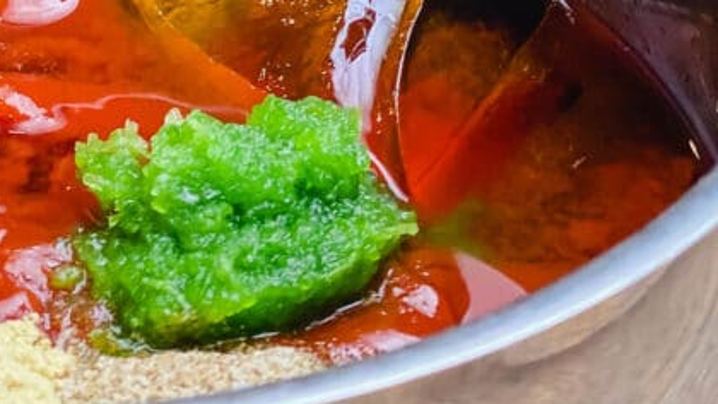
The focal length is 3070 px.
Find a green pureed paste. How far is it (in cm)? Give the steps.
Position in the image: (235, 219)
Edges: (74, 249), (394, 196)
Apparent size = √((394 − 74)² + (249 − 196)²) = 324 px
Physical size ≈ 4.8 cm
Distance from the camera = focal length × physical size / apparent size = 3070 × 4.8 / 324 = 45.5 cm
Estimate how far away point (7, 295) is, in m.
0.46
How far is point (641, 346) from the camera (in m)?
0.38
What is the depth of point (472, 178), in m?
0.49
